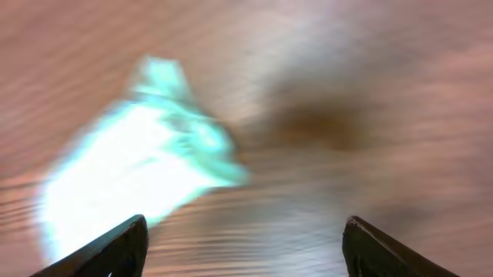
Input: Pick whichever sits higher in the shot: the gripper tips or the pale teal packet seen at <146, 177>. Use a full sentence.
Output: The pale teal packet seen at <146, 177> is higher in the shot.
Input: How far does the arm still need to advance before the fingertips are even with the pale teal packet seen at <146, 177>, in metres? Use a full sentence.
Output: Projected onto the approach axis, the distance from the fingertips to the pale teal packet seen at <146, 177> comes to 0.066 m.
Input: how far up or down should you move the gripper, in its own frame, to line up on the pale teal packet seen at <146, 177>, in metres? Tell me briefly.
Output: Move the gripper 0.021 m down.
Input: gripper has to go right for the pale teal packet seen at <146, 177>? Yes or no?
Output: No
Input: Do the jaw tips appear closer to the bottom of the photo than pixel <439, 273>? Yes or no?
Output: No.
